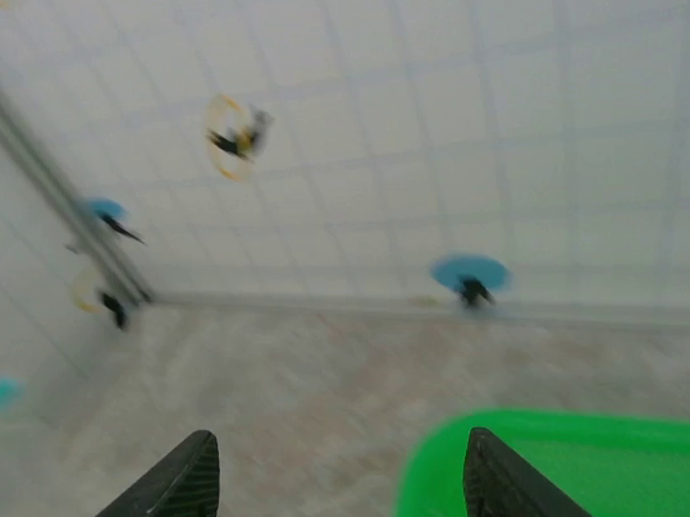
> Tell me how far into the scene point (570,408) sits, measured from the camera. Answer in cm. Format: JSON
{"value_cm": 44.9}
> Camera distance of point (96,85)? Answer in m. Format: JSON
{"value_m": 0.587}
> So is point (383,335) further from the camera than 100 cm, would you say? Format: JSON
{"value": false}
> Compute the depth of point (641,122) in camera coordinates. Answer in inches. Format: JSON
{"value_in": 16.1}
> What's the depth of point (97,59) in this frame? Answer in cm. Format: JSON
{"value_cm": 55.9}
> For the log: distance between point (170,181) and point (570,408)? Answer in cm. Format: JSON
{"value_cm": 53.5}
